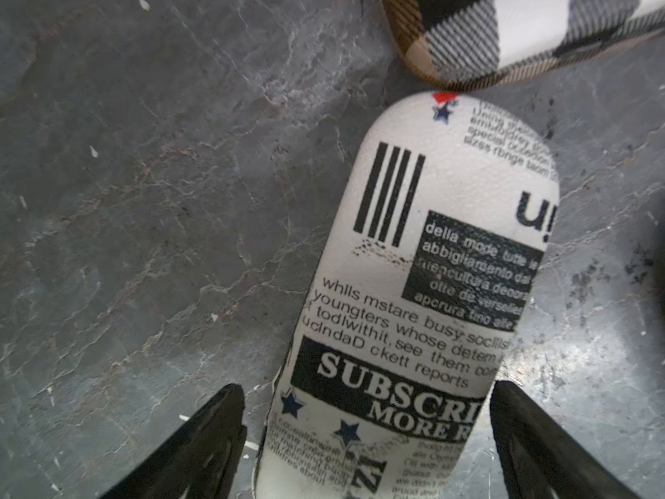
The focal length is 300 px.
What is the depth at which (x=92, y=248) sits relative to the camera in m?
0.132

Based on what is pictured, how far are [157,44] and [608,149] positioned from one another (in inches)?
6.27

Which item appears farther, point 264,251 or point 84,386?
point 84,386

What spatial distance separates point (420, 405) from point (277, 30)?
118 mm

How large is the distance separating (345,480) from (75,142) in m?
0.146

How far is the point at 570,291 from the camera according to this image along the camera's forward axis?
9.6 cm

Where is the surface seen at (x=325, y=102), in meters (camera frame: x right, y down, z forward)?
(-0.002, -0.048, 0.103)

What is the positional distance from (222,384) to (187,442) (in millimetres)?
58

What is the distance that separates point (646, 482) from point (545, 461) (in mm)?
88

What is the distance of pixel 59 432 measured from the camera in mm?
151

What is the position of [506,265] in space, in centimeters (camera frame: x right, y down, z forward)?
(4.3, 0.4, 6.9)

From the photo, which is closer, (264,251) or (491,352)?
(491,352)

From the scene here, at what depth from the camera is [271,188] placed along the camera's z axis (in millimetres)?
113

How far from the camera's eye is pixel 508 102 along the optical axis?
0.297 feet

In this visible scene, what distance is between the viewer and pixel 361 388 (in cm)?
7.8

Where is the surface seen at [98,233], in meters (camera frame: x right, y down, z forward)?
(-0.092, -0.006, 0.131)

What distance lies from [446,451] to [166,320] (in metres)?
0.112

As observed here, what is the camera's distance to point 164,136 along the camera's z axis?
11.8 cm

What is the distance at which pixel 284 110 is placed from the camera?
4.21 inches

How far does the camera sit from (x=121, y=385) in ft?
0.461

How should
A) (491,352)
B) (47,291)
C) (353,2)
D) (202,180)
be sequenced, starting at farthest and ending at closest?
1. (47,291)
2. (202,180)
3. (353,2)
4. (491,352)

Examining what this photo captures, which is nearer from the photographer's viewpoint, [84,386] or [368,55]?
[368,55]

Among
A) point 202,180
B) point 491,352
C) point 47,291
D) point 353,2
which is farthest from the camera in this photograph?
point 47,291
